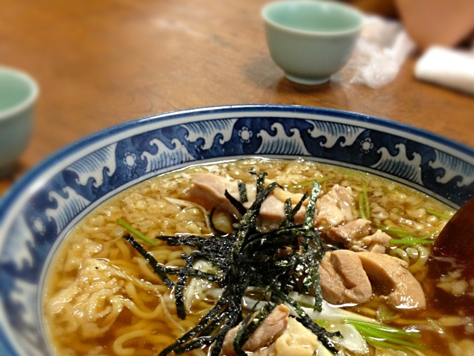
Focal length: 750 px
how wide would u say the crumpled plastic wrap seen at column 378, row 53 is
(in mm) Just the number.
48
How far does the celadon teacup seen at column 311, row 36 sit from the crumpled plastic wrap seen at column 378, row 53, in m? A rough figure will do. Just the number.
0.11
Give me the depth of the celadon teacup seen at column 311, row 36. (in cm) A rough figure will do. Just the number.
60
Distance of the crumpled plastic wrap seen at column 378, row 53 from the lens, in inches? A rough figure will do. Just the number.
27
